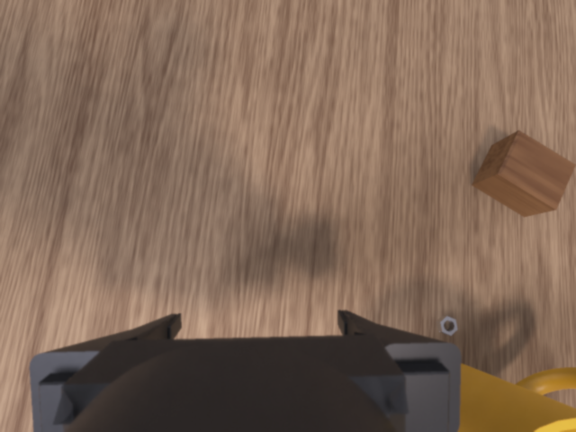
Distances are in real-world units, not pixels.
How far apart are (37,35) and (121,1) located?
54 millimetres

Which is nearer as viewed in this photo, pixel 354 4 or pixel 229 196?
pixel 229 196

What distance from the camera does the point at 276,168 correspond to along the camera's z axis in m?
0.222

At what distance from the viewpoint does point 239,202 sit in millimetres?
216

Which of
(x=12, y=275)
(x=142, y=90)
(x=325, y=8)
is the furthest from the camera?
(x=325, y=8)

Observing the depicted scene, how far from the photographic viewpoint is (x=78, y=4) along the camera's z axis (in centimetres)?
22.7

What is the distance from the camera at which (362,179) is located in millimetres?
227

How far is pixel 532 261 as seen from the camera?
230 millimetres

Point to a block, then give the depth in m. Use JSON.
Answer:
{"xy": [524, 175], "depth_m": 0.208}

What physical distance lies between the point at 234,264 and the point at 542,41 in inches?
10.48

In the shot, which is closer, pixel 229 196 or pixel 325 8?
pixel 229 196

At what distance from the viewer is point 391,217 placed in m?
0.225

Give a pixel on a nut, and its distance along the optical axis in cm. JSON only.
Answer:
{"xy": [452, 326], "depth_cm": 21.4}

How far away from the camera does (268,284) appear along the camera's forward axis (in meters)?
0.210

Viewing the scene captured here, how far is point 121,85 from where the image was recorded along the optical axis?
0.221 m

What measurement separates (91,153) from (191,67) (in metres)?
0.080

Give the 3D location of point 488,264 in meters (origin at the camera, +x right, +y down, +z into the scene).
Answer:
(0.125, 0.030, 0.226)

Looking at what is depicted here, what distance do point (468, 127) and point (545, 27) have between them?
104 mm

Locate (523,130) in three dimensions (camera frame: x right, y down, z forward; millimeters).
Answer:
(159, -58, 245)
